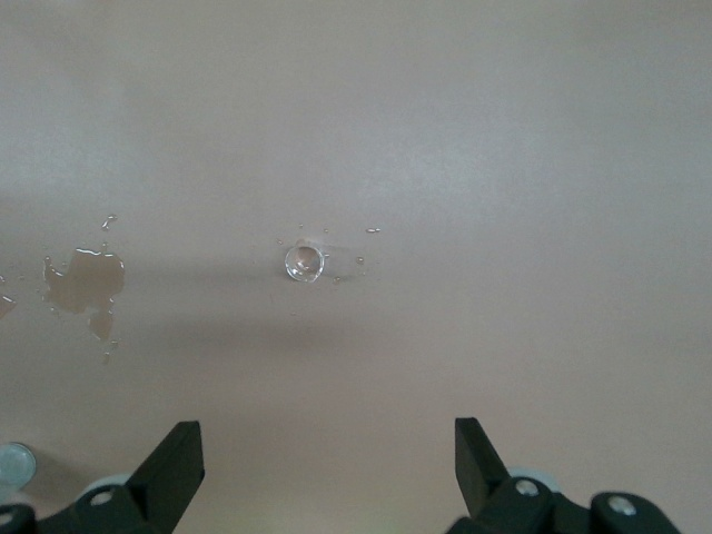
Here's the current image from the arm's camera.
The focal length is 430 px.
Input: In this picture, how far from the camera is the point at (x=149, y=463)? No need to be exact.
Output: 12 centimetres
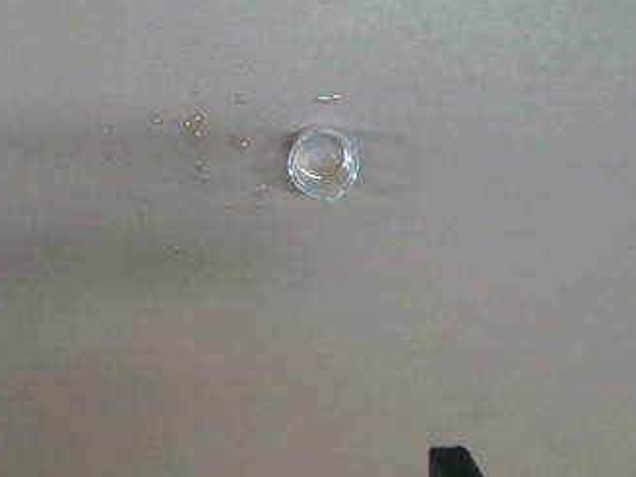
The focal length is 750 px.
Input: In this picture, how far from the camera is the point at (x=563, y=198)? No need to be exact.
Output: 63 centimetres
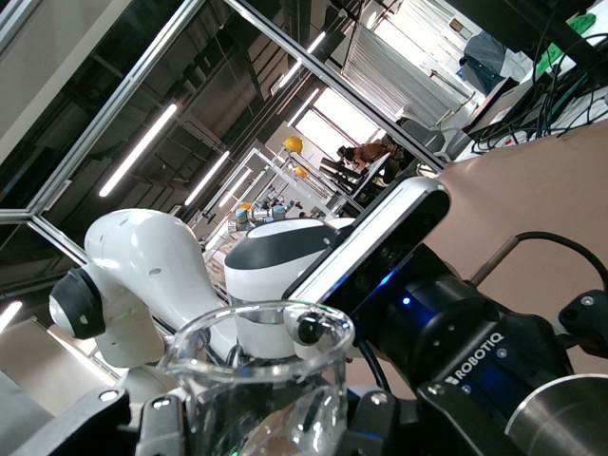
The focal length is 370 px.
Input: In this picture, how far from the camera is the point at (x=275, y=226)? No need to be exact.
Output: 32 centimetres
